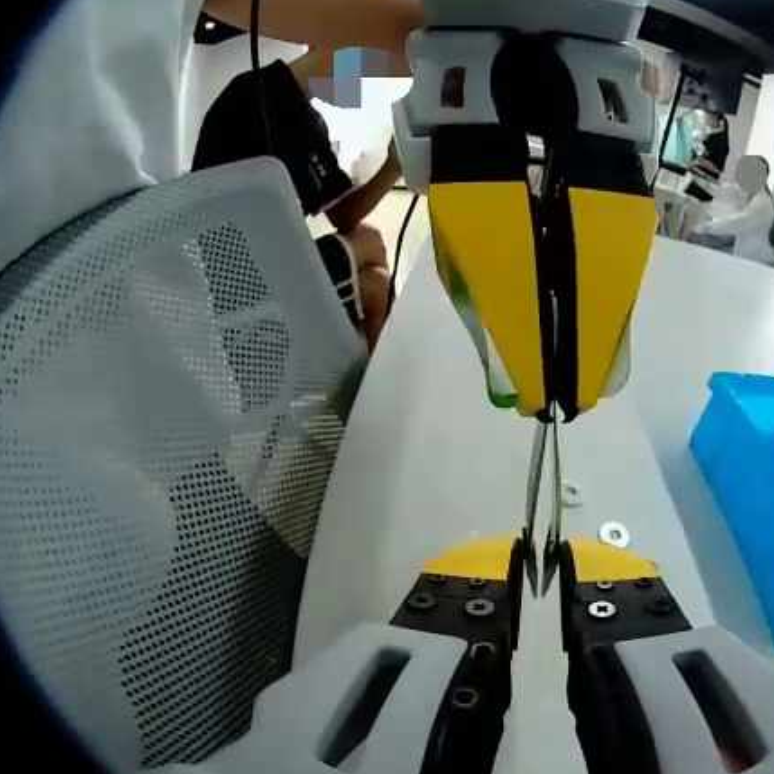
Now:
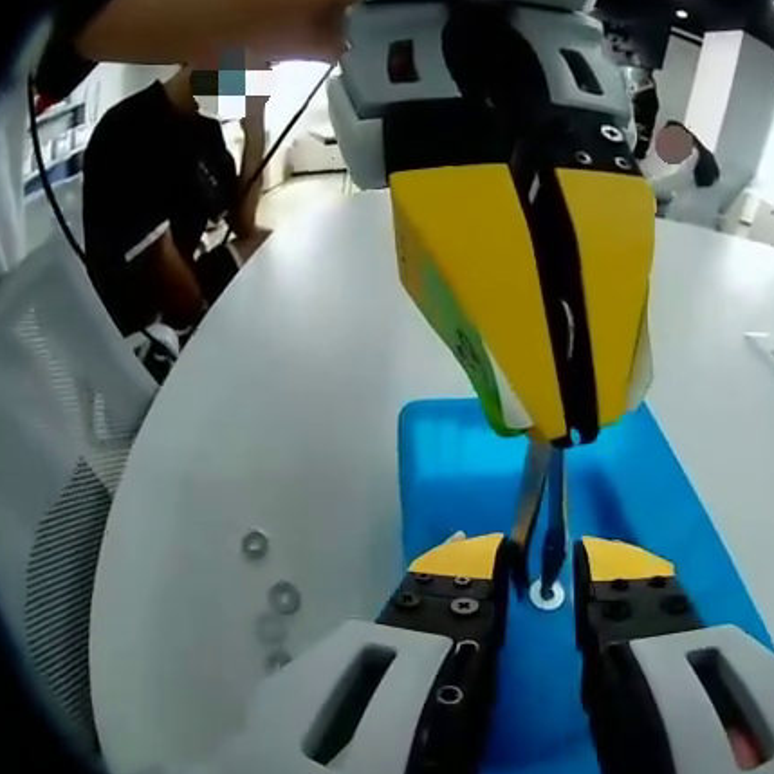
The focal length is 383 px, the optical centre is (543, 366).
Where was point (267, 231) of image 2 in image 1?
[375, 231]
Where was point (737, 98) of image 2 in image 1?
out of view
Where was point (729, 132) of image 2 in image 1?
out of view
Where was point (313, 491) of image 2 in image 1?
[608, 449]
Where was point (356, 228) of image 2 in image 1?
hidden
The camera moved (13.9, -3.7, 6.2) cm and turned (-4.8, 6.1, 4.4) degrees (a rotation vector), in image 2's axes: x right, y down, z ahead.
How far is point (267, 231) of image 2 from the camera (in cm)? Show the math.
Match in image 1: (375, 231)
Lens distortion: too large to triangulate
Estimated depth ≈ 68.4 cm
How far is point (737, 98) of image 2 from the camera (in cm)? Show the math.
Match in image 1: out of view, so can't triangulate
Estimated depth ≈ 282.6 cm
